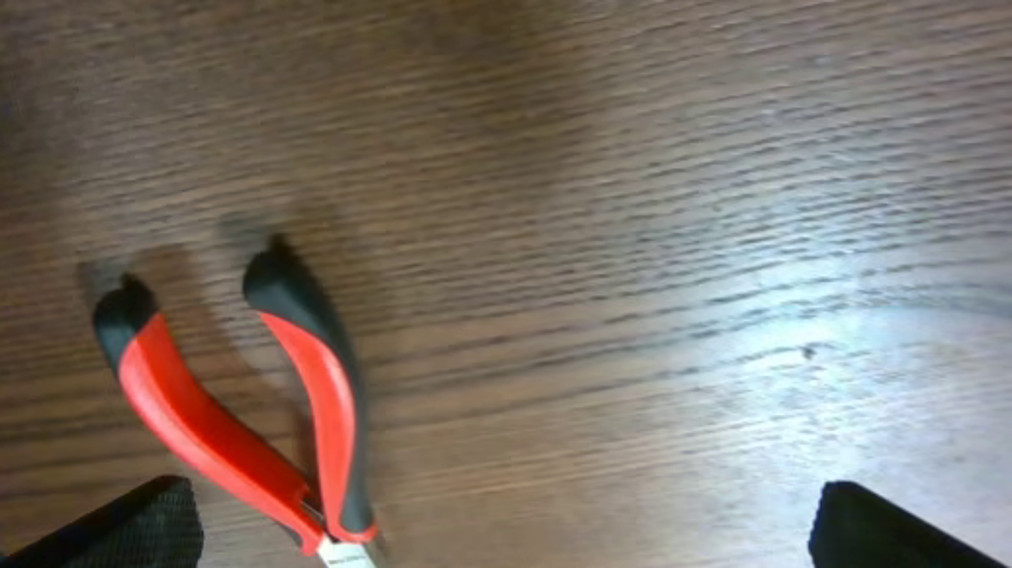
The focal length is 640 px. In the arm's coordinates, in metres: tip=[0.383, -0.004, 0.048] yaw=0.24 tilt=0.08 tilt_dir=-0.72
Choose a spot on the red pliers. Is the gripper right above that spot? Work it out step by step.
Red pliers: at (204, 435)
Going straight down, the gripper lands at: (495, 314)
Offset right in the picture: about -0.068 m
Offset up in the picture: about -0.026 m
Picture right, in the arm's axes = (cos(yaw), sin(yaw)) = (cos(0.24), sin(0.24)) = (0.971, 0.238)
Picture up, in the arm's axes = (-sin(yaw), cos(yaw)) = (-0.238, 0.971)
Move = offset right * picture right + offset up * picture up = -0.068 * (0.971, 0.238) + (-0.026) * (-0.238, 0.971) = (-0.060, -0.041) m
New position = tip + move = (0.383, -0.004) + (-0.060, -0.041) = (0.323, -0.045) m
Length of the move = sqrt((-0.060)^2 + (-0.041)^2) = 0.073 m
Lined up (within 0.02 m)? 0.073 >= 0.02, so no
